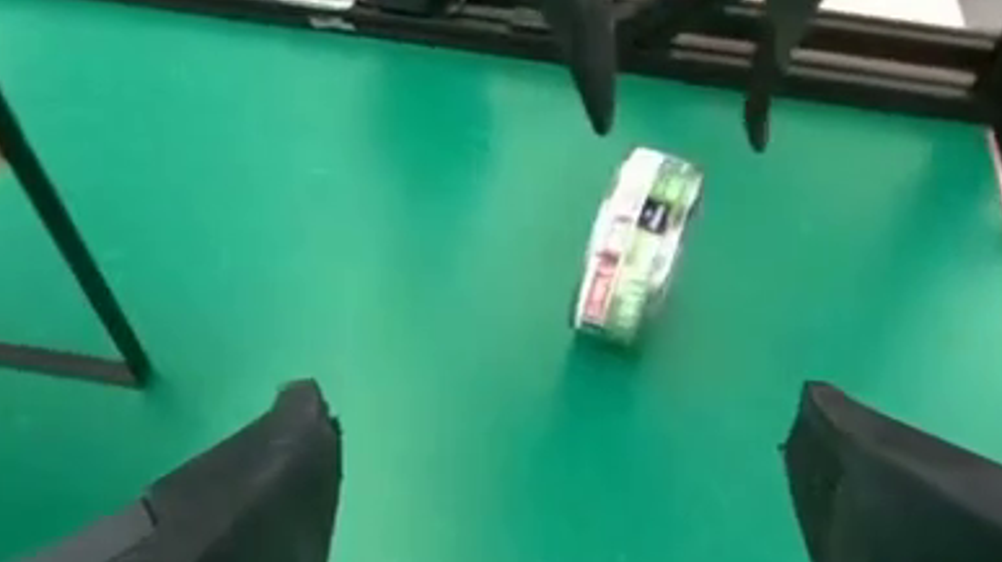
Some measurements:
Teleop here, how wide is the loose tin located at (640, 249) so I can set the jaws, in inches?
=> 1.4 in, roughly.
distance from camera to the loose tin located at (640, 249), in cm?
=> Looks like 34.1 cm.
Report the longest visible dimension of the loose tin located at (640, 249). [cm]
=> 8.2 cm or so.
